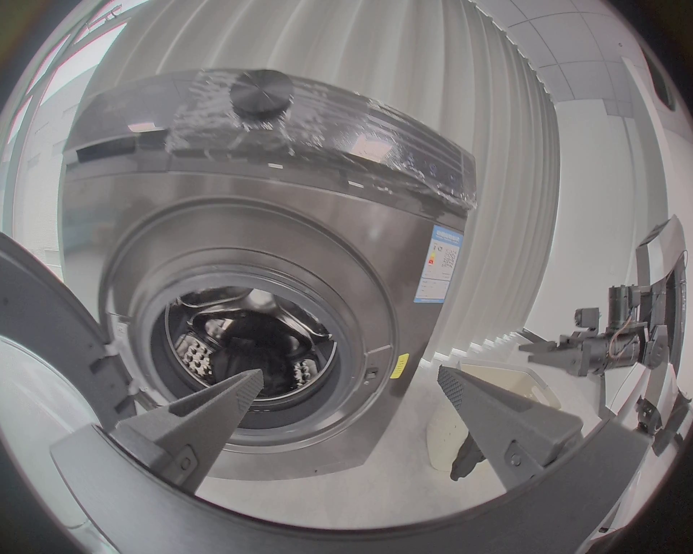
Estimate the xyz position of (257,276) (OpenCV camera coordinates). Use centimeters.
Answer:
(-9.4, 0.0, 18.8)

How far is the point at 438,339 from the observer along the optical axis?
0.98 meters

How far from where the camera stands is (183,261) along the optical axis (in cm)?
16.0

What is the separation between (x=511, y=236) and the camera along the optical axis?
38.64 inches

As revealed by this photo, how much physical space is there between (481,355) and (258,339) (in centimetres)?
150.2

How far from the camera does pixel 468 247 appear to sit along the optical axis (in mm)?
832

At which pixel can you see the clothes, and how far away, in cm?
(263, 354), 46.5 cm

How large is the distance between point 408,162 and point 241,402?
249 mm

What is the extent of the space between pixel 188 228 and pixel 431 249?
286 mm

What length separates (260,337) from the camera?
52.7 cm

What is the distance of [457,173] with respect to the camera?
8.29 inches

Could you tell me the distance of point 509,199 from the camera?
0.87 meters

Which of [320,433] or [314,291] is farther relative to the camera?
[320,433]

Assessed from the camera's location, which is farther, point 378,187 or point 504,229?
point 504,229

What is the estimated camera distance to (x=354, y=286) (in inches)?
8.94

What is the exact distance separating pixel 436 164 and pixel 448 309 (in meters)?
0.92

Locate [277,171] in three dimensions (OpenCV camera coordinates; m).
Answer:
(-0.064, -0.098, 0.154)

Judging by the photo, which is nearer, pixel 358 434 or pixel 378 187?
pixel 378 187
